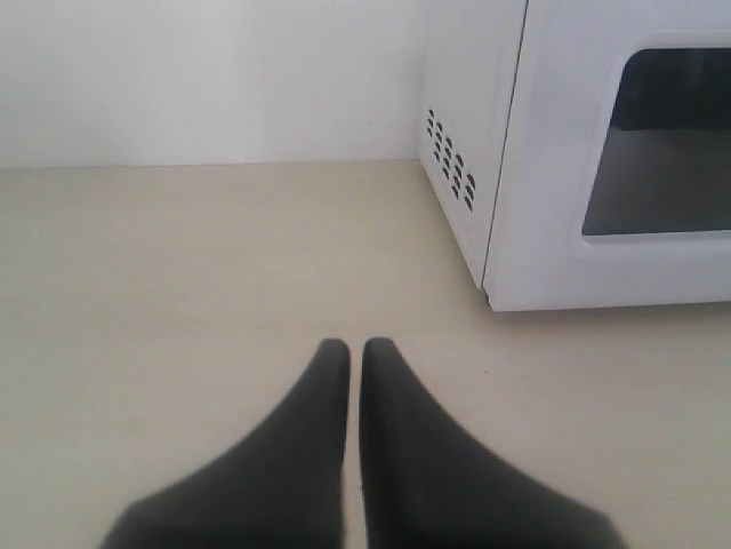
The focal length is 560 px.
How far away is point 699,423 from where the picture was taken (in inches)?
12.77

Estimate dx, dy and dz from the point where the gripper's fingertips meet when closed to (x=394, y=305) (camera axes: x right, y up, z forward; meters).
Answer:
(0.022, -0.010, 0.298)

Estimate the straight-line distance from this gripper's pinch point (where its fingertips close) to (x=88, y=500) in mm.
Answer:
234

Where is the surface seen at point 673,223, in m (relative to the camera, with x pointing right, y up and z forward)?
(0.204, 0.017, 0.374)

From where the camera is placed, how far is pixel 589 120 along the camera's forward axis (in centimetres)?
32.4

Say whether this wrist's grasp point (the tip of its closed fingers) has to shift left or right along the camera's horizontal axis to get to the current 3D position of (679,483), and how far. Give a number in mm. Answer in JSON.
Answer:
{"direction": "right", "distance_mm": 160}

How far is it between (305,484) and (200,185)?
566 millimetres

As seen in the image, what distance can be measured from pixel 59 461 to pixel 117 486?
3.9 cm

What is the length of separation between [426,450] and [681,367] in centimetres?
35.3

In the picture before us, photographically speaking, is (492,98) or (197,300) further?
(197,300)

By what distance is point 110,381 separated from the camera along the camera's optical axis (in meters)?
0.354

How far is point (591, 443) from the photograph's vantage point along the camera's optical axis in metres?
0.309

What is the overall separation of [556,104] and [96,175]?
0.502 m

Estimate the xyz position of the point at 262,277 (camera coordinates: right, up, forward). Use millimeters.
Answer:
(-81, -23, 451)

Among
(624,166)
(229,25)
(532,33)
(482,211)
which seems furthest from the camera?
(229,25)

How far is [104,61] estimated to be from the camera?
0.543m

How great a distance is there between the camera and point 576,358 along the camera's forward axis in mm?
369

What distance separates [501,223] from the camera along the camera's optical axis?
36.7cm

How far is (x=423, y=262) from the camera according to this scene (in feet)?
1.533

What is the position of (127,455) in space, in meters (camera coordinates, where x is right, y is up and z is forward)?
(-0.127, -0.111, 0.306)

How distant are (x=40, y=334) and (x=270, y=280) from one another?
16.2 cm

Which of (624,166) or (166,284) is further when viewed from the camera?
(166,284)

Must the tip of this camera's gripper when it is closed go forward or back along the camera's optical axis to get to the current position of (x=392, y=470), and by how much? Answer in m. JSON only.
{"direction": "back", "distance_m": 0.051}

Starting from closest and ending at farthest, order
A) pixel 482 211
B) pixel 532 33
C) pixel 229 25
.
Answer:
pixel 532 33 → pixel 482 211 → pixel 229 25

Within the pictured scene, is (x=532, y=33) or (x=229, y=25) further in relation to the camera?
(x=229, y=25)

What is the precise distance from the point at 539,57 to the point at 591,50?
2.7 centimetres

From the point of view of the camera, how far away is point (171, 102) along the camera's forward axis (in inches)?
22.47
